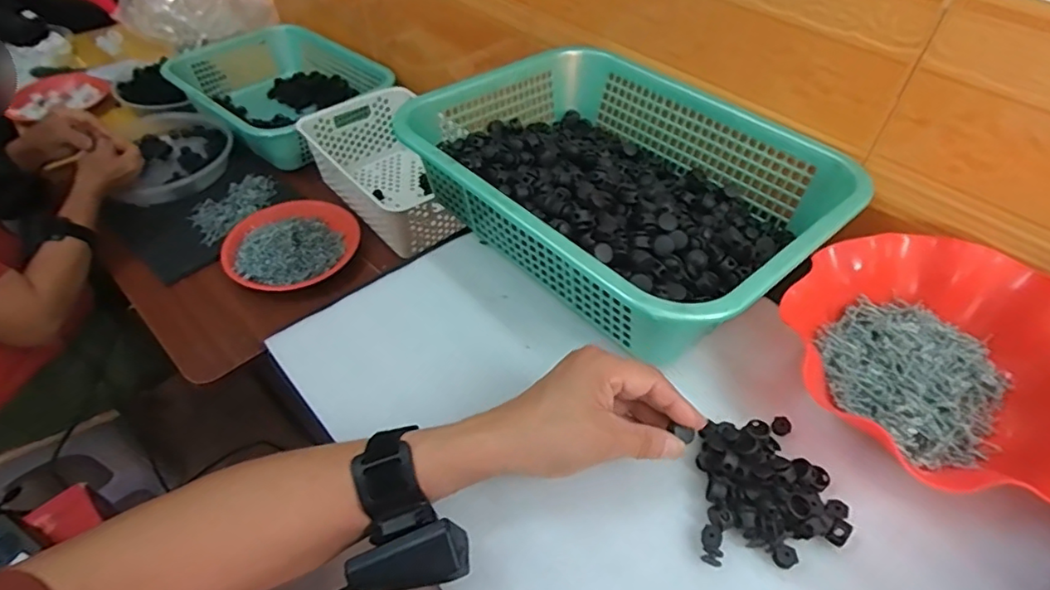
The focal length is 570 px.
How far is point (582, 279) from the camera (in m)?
0.518
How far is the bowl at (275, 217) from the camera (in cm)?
86.4
